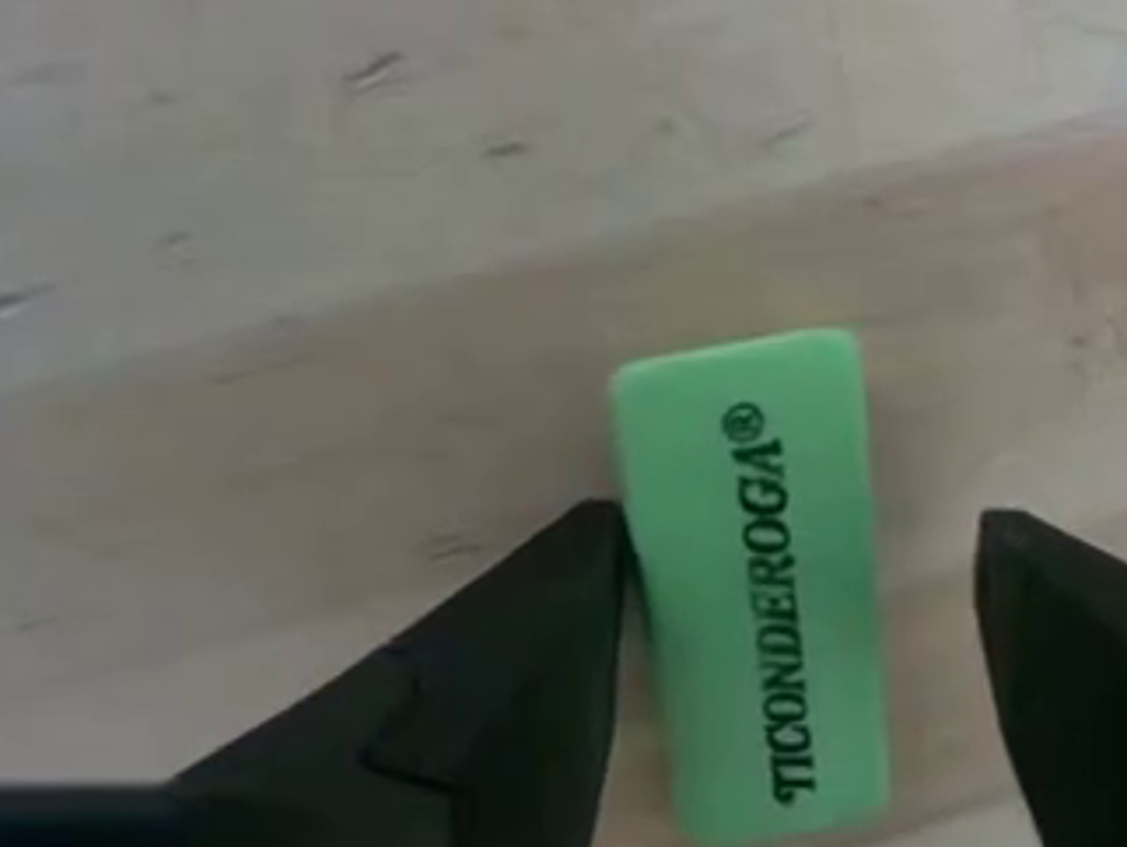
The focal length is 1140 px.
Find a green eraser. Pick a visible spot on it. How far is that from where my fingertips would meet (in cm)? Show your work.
Where the fingertips would meet: pixel (801, 551), depth: about 11.0 cm
Green eraser: pixel (757, 582), depth: about 10.2 cm
Forward = object depth - fingertip depth = 10.2 - 11.0 = -0.8 cm
Right of the fingertips: about -0.5 cm
Down from the fingertips: about 0.2 cm
Distance = sqrt(forward^2 + right^2 + down^2) = sqrt((-0.8)^2 + (-0.5)^2 + 0.2^2) = 1.0 cm
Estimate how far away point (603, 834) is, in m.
0.113
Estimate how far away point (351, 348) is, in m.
0.090
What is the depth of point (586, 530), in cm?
9.8
